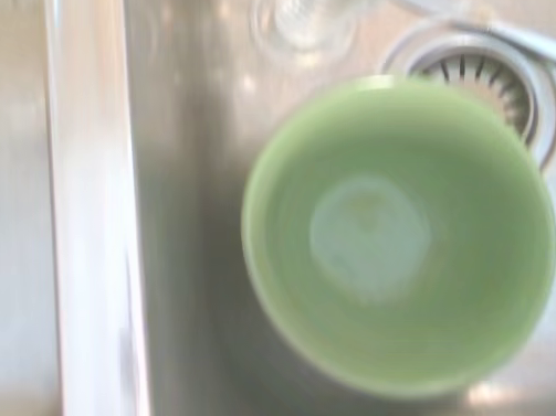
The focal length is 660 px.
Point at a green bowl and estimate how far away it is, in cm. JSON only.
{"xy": [399, 240], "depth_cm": 40.7}
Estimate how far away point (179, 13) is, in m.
0.42
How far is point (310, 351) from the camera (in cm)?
32.5
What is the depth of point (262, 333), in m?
0.41
